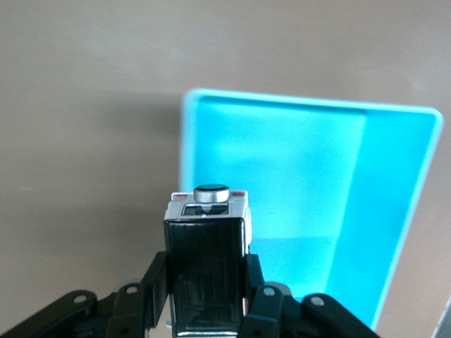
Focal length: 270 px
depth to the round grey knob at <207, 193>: 16 centimeters
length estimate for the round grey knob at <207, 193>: 2 centimeters
